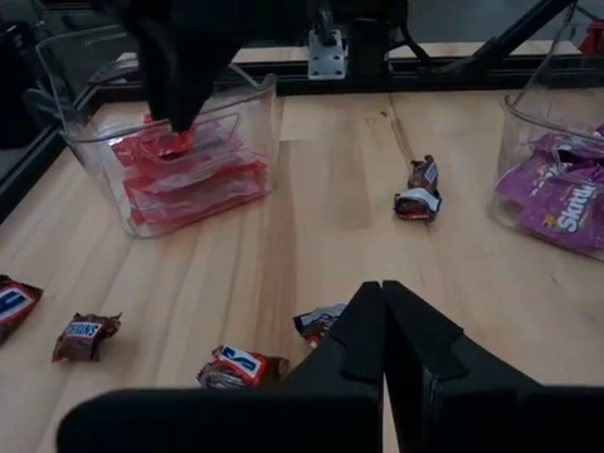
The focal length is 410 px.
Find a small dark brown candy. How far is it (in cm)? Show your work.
Position in the image: (89, 329)
Opposite edges: (86, 315), (86, 360)
Size in pixels = 360 - 315 = 45 px
Real size ≈ 2.9 cm
Depth = focal length × real size / size in pixels = 410 × 2.9 / 45 = 26.4 cm
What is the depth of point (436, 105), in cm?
52.4
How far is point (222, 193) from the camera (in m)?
0.372
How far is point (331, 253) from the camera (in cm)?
33.7
